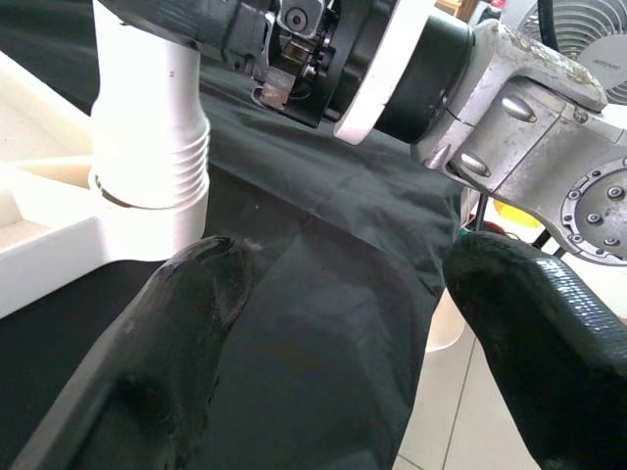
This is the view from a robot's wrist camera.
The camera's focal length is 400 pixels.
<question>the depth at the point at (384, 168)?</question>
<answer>Estimated at 336 millimeters.</answer>
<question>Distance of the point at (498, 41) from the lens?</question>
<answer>Roughly 116 millimeters from the viewpoint.</answer>
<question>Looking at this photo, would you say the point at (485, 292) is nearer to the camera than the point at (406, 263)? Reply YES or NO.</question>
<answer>YES</answer>
